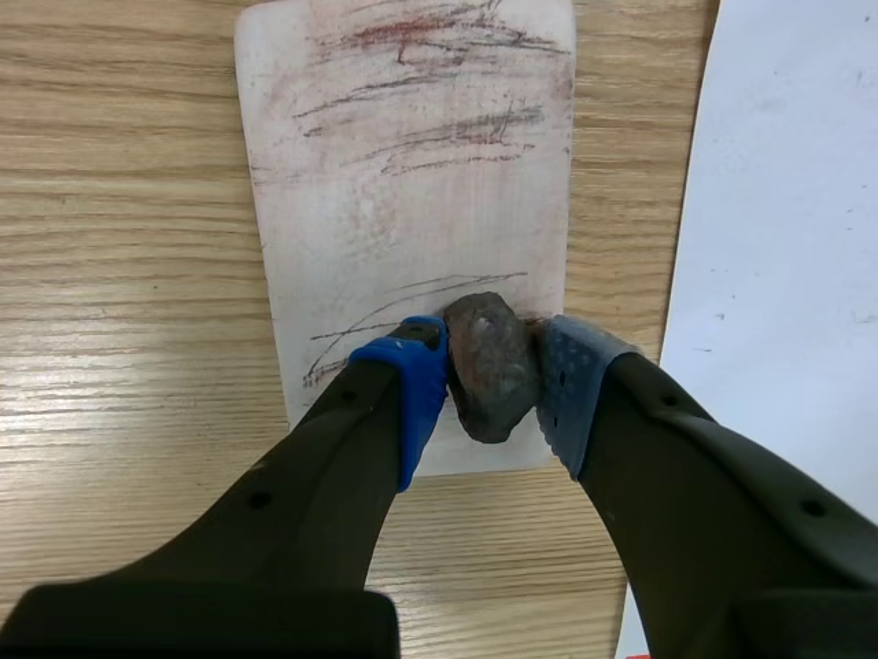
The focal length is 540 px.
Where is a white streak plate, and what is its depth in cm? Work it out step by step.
Pixel: (408, 180)
Edge pixels: (258, 211), (568, 211)
Span in pixels = 568 - 258 = 310 px
Physical span ~ 5.8 cm
Depth = focal length * physical span / span in pixels = 540 * 5.8 / 310 = 10.1 cm
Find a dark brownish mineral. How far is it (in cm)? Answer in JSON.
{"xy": [487, 364], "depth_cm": 11.6}
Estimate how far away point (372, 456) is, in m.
0.096
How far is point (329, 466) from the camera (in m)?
0.080
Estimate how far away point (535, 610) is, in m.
0.163
